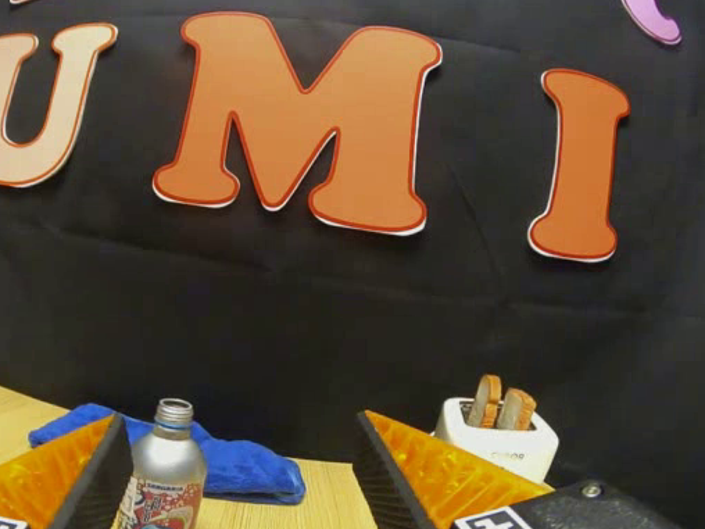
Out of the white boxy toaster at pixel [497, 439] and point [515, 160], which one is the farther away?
Point [515, 160].

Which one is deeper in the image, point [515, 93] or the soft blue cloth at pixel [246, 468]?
Point [515, 93].

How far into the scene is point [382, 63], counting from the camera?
Roughly 51.7 centimetres.

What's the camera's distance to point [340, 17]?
Roughly 52.2 centimetres.

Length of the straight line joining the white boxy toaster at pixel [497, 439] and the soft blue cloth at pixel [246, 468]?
Roughly 27.6 centimetres.

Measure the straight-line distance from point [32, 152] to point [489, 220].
Roughly 61.7 centimetres.

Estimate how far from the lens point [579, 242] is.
Roughly 52.7 centimetres.

